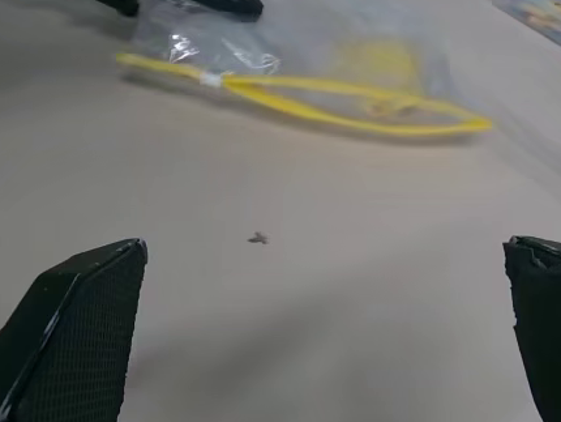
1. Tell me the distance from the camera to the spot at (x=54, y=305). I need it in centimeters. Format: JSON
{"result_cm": 6.9}
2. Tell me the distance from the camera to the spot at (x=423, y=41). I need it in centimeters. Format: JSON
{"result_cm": 39.6}
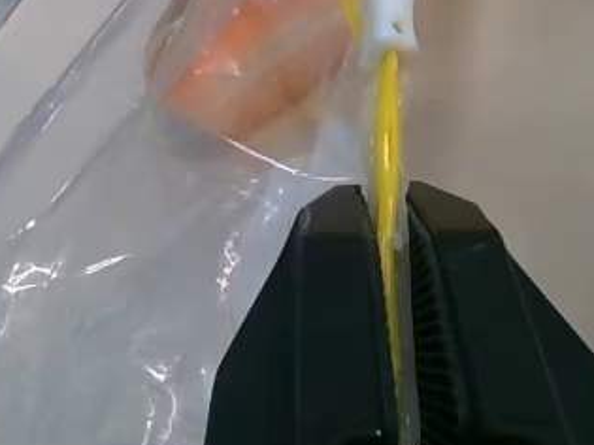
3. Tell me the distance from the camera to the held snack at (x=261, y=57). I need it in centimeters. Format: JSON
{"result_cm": 19.2}
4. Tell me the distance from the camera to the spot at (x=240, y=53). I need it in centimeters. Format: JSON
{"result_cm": 19.6}
